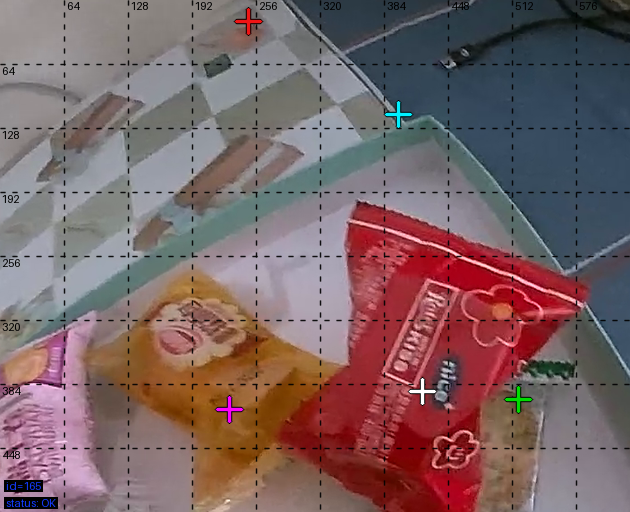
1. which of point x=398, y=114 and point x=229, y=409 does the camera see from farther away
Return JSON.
{"value": "point x=398, y=114"}
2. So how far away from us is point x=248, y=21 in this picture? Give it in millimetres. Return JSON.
{"value_mm": 417}
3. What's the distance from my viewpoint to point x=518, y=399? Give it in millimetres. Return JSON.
{"value_mm": 158}
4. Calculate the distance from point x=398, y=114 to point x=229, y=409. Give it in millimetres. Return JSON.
{"value_mm": 191}
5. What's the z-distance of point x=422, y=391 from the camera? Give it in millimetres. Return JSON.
{"value_mm": 128}
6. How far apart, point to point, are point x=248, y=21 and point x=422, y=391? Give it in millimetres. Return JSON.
{"value_mm": 376}
